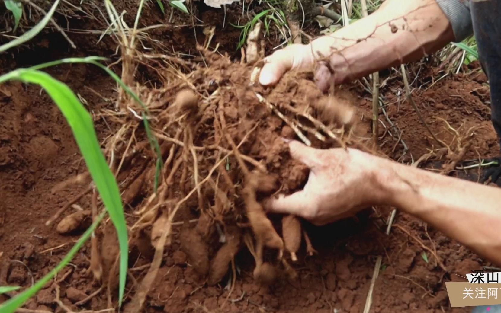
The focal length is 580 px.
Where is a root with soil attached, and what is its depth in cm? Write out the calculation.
Pixel: (224, 169)
Opposite edges: (124, 309), (294, 73)
Span in pixels = √((294 - 124)² + (309 - 73)²) = 291 px
Physical span ≈ 42.0 cm
Distance from the camera = focal length · physical span / span in pixels = 580 · 42.0 / 291 = 83.7 cm
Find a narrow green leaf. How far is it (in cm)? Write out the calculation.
Pixel: (89, 154)
Opposite edges: (45, 72), (121, 301)
Span in pixels = √((121 - 45)² + (301 - 72)²) = 241 px
Physical span ≈ 23.2 cm
Distance from the camera = focal length · physical span / span in pixels = 580 · 23.2 / 241 = 55.8 cm
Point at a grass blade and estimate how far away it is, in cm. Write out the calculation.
Pixel: (129, 91)
Opposite edges: (75, 58), (162, 164)
Span in pixels = √((162 - 75)² + (164 - 58)²) = 137 px
Physical span ≈ 15.0 cm
Distance from the camera = focal length · physical span / span in pixels = 580 · 15.0 / 137 = 63.5 cm
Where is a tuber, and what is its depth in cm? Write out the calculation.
Pixel: (291, 234)
Opposite edges: (289, 215), (294, 261)
Span in pixels = √((294 - 289)² + (261 - 215)²) = 46 px
Physical span ≈ 6.6 cm
Distance from the camera = focal length · physical span / span in pixels = 580 · 6.6 / 46 = 83.2 cm
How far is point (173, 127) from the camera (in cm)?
84.2
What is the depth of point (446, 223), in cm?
77.6
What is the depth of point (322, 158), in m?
0.808
